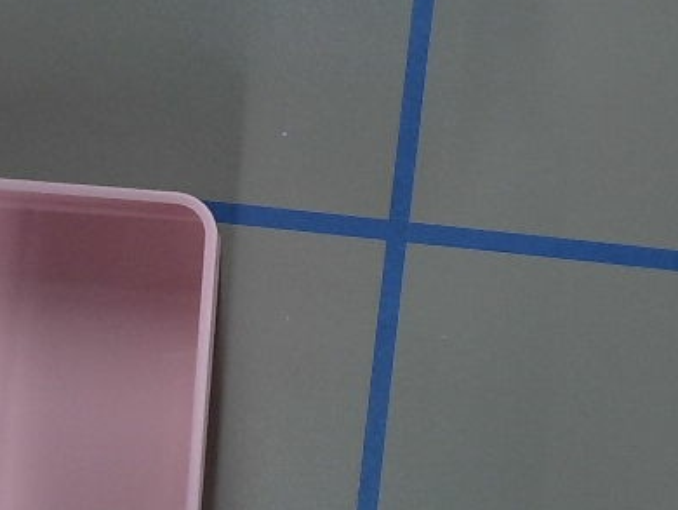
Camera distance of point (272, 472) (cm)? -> 39.7 cm
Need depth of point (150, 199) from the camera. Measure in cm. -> 28.7 cm
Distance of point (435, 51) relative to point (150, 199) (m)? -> 0.175 m
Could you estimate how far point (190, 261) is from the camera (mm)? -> 388 mm
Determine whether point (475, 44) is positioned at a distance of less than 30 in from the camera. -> Yep
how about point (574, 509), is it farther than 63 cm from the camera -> Nope
